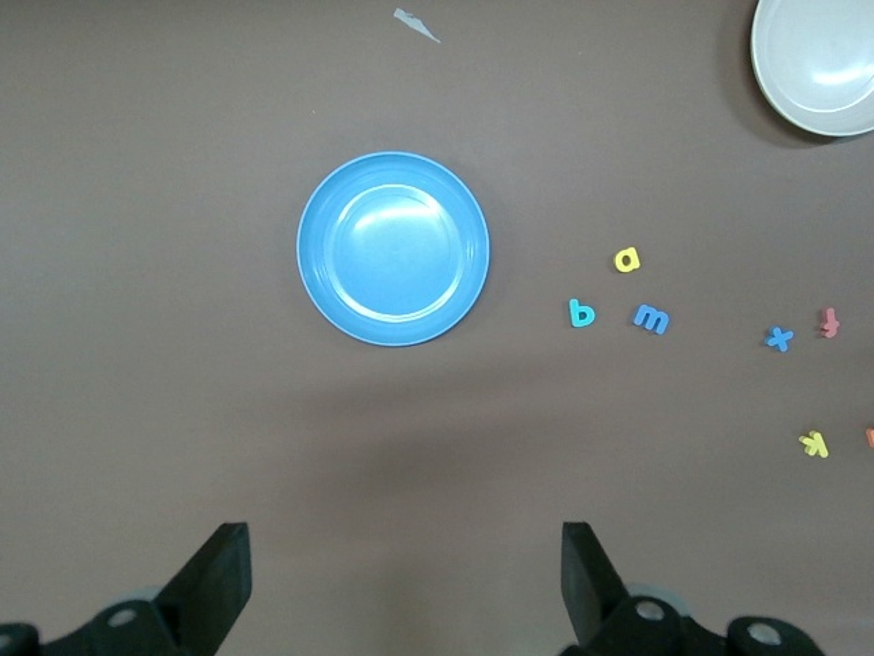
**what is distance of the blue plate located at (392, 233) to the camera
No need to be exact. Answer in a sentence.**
The z-distance from the camera to the blue plate is 561 mm.

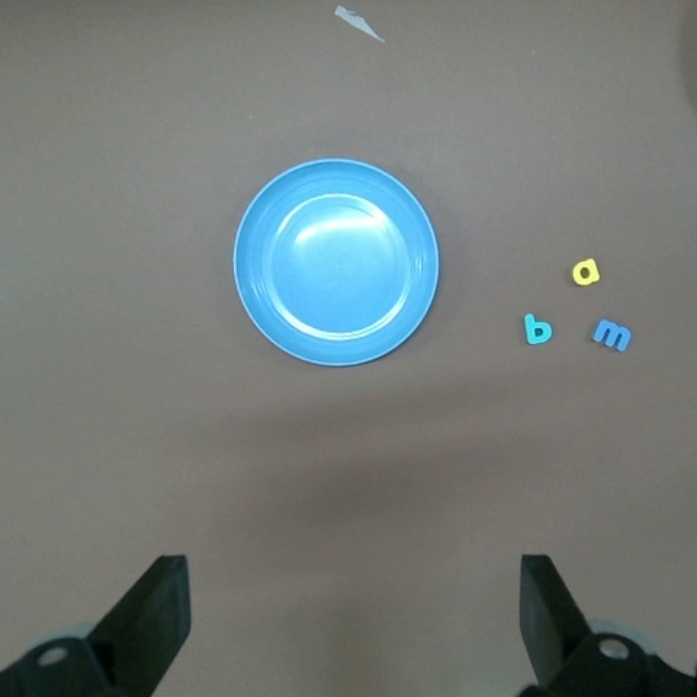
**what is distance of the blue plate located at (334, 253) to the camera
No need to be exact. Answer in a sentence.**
The z-distance from the camera to the blue plate is 560 mm.

